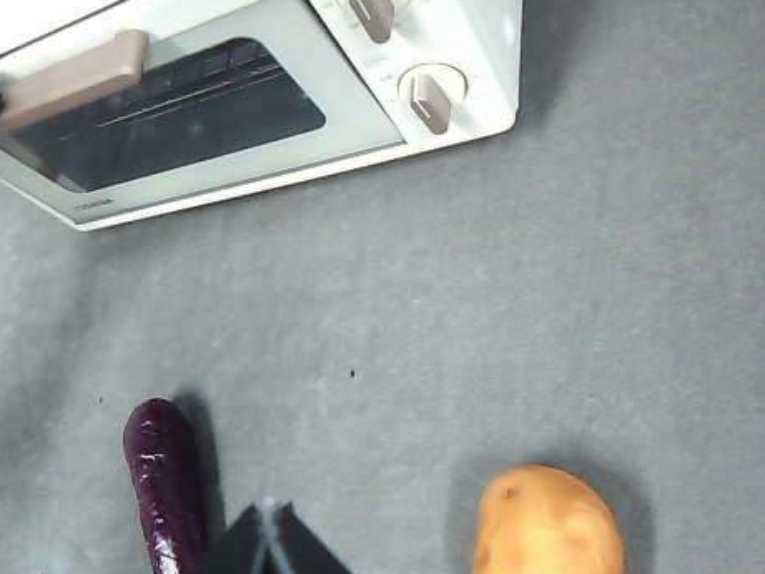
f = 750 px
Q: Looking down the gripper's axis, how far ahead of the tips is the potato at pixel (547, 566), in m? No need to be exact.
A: ~0.16m
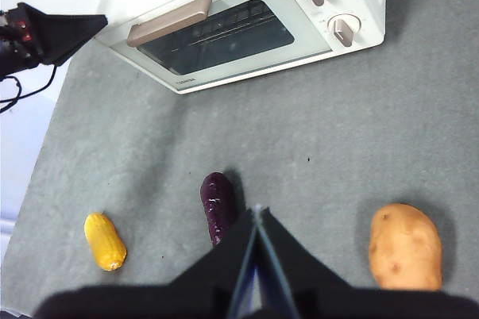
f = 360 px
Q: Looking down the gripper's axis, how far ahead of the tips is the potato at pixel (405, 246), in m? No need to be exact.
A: ~0.15m
